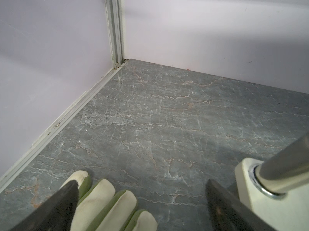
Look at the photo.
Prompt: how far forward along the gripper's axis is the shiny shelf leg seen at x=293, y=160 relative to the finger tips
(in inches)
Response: 0.4 in.

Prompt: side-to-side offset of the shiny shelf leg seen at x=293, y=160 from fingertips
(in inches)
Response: 4.5 in right.

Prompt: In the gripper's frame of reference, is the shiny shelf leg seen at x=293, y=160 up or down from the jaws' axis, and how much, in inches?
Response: 0.6 in up.

